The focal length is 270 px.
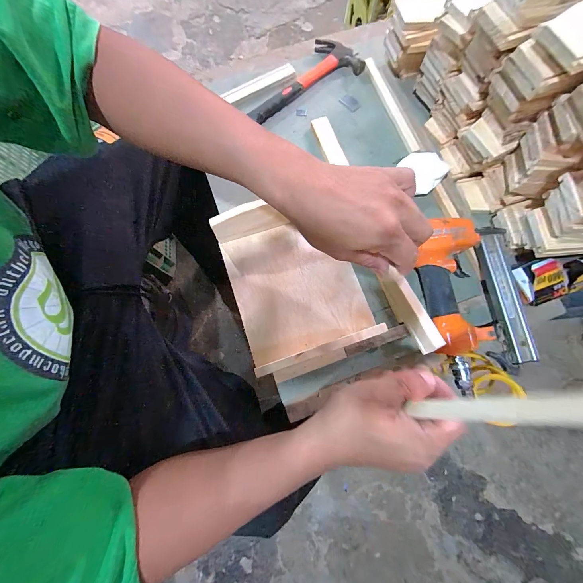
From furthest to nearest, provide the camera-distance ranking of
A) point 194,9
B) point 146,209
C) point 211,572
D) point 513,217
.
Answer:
point 194,9, point 211,572, point 146,209, point 513,217

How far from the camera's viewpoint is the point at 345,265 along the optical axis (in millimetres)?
425

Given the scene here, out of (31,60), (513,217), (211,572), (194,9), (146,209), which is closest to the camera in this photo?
(31,60)

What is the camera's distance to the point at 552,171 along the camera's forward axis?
1.180ft

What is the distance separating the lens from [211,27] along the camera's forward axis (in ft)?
4.021

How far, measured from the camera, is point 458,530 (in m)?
0.762

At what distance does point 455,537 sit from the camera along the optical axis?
758mm

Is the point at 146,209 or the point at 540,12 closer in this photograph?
the point at 540,12

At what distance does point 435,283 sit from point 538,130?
0.235 meters

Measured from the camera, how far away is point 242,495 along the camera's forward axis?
241mm

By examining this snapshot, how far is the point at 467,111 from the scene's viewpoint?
416 millimetres

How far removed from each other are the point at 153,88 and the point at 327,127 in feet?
1.102

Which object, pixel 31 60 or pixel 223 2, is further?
pixel 223 2

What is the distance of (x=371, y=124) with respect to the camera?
0.501m

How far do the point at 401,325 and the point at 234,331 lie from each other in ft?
1.978

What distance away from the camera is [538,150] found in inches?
13.60

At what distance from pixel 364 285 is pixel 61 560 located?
42.4 cm

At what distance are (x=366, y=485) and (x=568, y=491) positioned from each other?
585mm

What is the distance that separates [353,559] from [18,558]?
2.830 feet

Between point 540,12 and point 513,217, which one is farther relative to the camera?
point 513,217

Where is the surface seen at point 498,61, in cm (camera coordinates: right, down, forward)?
(26.2, -29.0, 33.7)

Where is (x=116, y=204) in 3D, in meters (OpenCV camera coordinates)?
(-0.324, -0.160, 0.495)

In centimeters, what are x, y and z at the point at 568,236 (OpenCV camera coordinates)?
(35.3, -7.0, 34.1)
